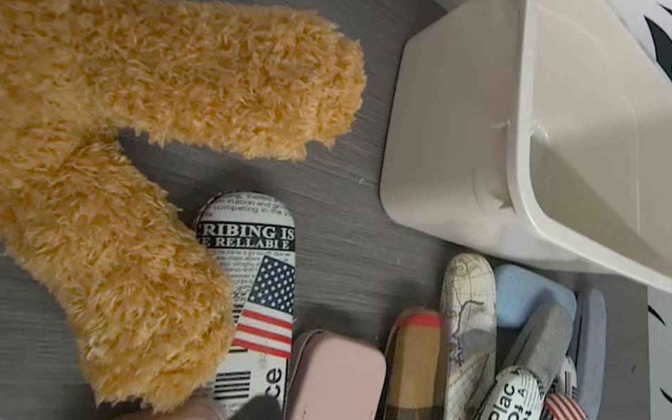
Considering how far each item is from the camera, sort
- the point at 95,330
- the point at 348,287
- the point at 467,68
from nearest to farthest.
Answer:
the point at 95,330, the point at 467,68, the point at 348,287

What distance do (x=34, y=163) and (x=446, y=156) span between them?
231mm

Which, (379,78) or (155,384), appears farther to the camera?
(379,78)

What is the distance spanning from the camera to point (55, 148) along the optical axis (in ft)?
0.805

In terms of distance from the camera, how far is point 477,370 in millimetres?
426

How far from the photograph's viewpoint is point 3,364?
0.976 ft

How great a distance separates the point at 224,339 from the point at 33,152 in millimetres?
118

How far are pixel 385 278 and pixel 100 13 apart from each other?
27.4 cm

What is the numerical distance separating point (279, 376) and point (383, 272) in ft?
0.429

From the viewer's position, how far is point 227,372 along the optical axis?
1.043 ft

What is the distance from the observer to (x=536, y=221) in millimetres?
277

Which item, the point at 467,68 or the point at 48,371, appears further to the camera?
the point at 467,68

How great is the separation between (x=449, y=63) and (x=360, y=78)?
165 mm

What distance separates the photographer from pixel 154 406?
281 millimetres

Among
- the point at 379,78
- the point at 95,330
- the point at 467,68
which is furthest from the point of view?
the point at 379,78

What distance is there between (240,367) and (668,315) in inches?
32.42

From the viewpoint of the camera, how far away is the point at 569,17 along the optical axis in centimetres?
37.2

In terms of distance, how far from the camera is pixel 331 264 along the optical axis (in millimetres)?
398

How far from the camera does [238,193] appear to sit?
1.116 ft

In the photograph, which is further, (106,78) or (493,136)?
(493,136)

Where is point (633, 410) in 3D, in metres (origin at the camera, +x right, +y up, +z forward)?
(0.468, -0.304, 0.678)

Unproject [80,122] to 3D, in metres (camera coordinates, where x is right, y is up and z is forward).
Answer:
(-0.108, 0.039, 0.251)

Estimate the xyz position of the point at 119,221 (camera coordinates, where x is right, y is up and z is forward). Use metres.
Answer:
(-0.093, -0.003, 0.259)
